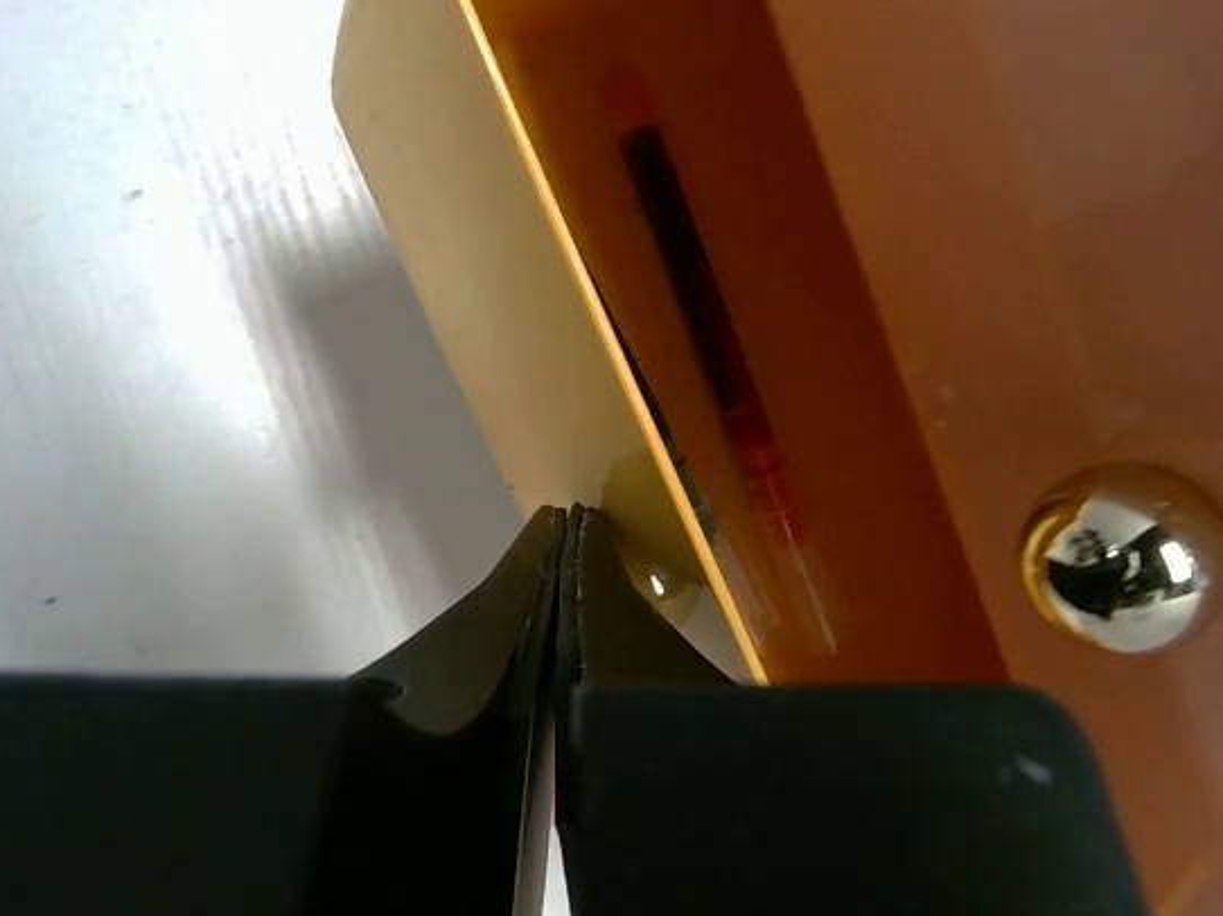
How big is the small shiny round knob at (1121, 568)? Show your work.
Physical span ≈ 2.1 cm
Endpoints: (1087, 639), (1170, 472)
Span in the image = √((1170 - 1087)² + (639 - 472)²) = 186 px
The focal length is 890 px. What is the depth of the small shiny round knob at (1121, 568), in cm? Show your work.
Distance from the camera = focal length · physical span / span in the image = 890 · 2.1 / 186 = 10.0 cm
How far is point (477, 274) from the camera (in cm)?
14.8
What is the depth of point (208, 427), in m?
0.256
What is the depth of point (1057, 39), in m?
0.094
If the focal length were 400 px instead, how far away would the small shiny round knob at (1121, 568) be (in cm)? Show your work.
Distance from the camera = focal length · physical span / span in the image = 400 · 2.1 / 186 = 4.5 cm
